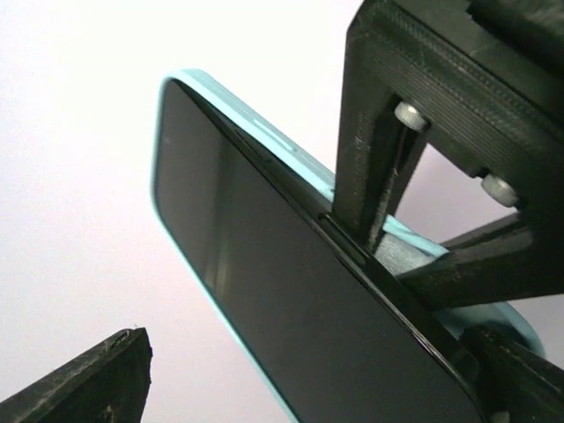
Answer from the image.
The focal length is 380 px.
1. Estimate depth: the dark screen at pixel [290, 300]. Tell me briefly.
About 11.8cm from the camera.
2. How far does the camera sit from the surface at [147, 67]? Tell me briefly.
Somewhere near 40.6cm.
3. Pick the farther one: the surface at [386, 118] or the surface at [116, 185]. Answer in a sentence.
My answer is the surface at [116, 185].
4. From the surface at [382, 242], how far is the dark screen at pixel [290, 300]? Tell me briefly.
roughly 3.5cm
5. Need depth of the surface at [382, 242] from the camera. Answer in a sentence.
The depth is 10.1cm.
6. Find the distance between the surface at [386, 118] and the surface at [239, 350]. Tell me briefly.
Best guess: 39.6cm.
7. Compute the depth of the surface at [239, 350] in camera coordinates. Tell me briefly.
Somewhere near 42.4cm.
